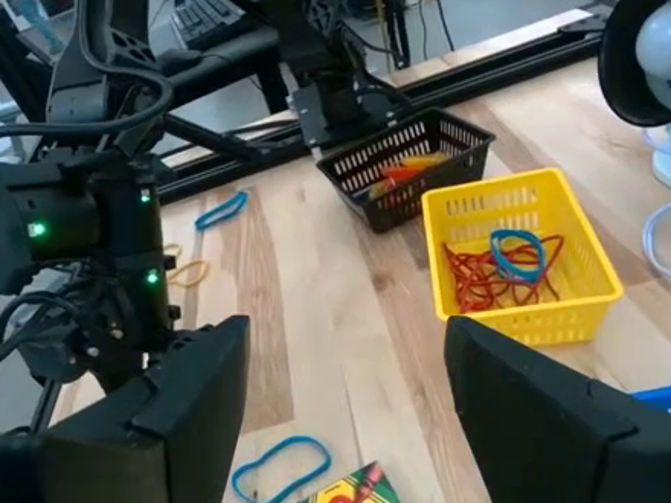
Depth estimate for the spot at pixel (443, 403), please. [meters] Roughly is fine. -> 0.35 m.
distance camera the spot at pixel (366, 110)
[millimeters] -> 680 mm.
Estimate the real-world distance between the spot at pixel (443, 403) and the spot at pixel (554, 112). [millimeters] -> 413 mm.
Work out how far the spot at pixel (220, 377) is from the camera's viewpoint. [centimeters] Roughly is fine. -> 8 cm.
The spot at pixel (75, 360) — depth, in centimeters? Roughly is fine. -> 30 cm.
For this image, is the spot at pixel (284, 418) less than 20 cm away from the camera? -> No.
